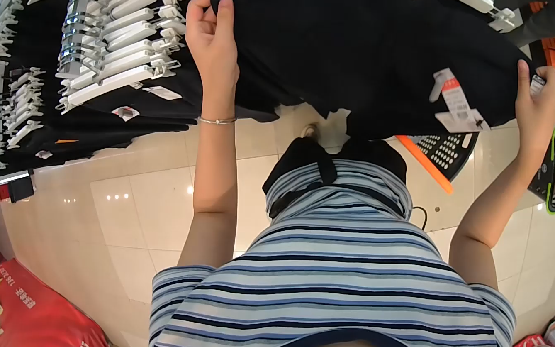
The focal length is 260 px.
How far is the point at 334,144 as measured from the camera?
1455 mm

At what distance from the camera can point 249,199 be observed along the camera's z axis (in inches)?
63.27

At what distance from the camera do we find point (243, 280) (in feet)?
0.742

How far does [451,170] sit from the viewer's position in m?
0.777

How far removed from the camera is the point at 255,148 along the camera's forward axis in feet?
5.065

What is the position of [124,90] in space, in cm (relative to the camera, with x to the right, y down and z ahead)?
(-37.8, -19.2, 51.8)

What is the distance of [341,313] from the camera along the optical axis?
188 mm

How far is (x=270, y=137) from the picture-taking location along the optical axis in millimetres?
1523

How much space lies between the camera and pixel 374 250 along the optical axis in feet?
0.758

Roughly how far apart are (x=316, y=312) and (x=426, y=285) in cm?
10.9

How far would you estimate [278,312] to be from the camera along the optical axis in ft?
0.641

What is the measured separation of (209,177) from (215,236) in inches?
3.15

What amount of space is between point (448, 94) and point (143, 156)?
1.913 metres

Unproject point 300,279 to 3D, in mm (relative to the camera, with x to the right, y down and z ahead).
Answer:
(19, 98, 221)

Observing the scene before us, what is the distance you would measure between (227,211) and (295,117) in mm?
1124

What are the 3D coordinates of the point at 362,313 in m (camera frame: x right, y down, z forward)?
(0.068, 0.121, 0.186)

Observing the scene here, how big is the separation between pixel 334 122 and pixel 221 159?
117.9cm

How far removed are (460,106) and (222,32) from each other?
342mm
